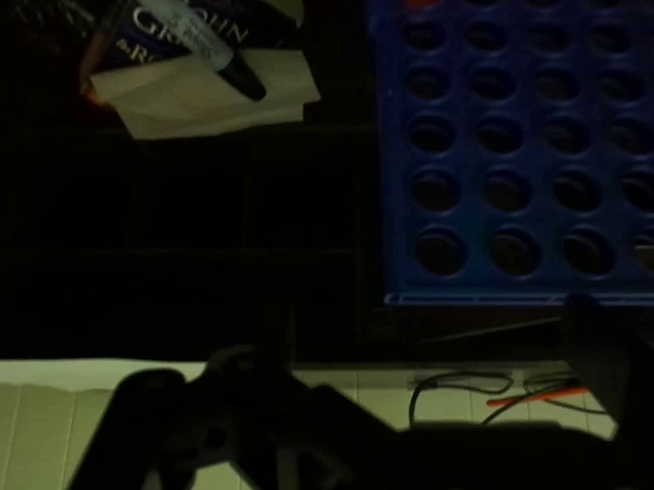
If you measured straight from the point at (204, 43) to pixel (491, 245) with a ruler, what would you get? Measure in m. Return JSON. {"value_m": 0.257}
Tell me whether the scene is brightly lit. No, the scene is quite dark.
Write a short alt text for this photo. A dim view from a robot's wrist camera shows a blue Connect Four-style grid, a marker lying on paper and a book on a dark surface.
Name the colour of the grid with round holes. Blue
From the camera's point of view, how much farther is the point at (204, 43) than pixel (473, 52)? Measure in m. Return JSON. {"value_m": 0.085}
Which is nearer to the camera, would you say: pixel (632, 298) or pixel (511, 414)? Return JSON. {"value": "pixel (632, 298)"}
